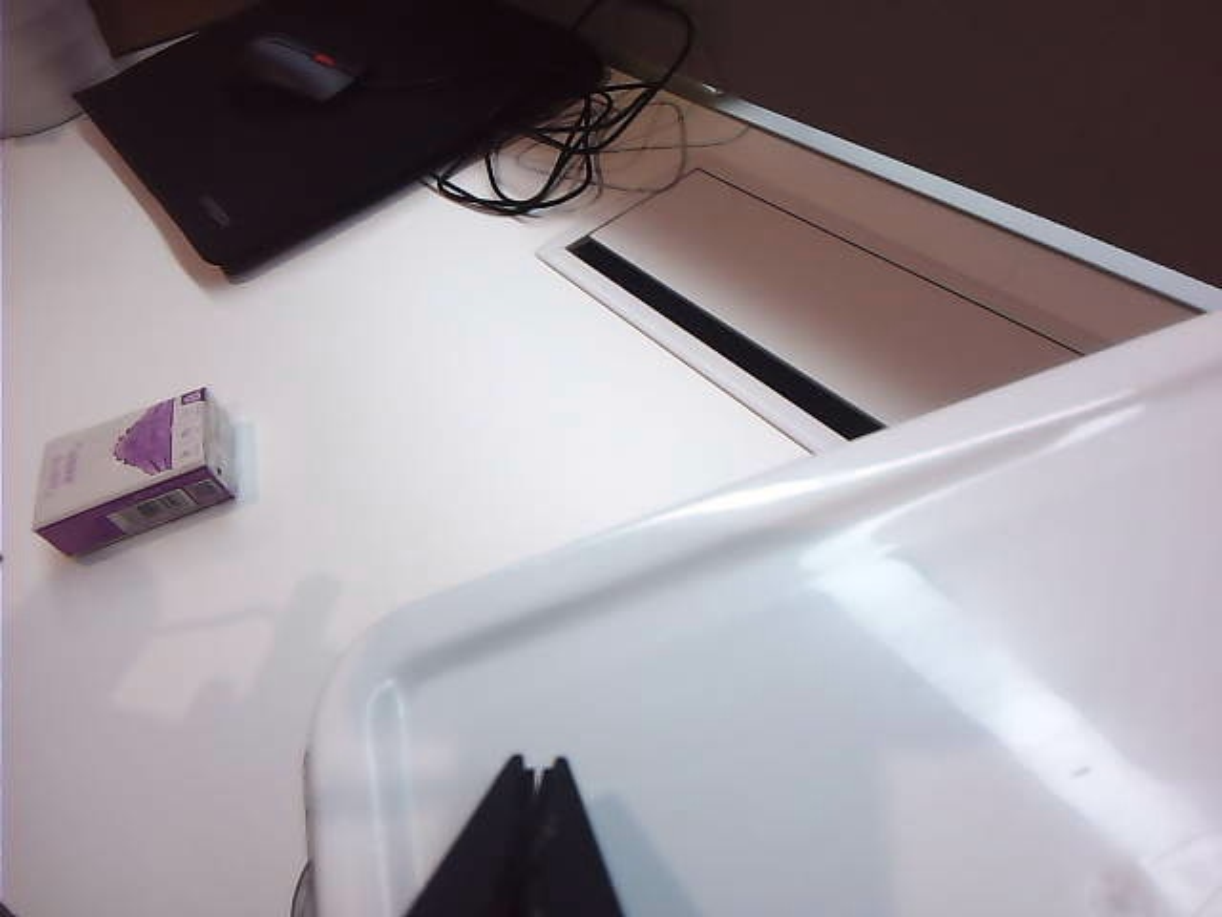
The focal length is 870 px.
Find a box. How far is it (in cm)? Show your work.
Pixel: (136, 474)
Endpoints: (110, 420), (150, 530)
Size in the image = √((150 - 110)² + (530 - 420)²) = 117 px
True size ≈ 5.2 cm
Depth = focal length × true size / size in the image = 870 × 5.2 / 117 = 38.7 cm
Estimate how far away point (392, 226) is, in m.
0.495
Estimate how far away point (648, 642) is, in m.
0.199
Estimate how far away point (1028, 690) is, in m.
0.208
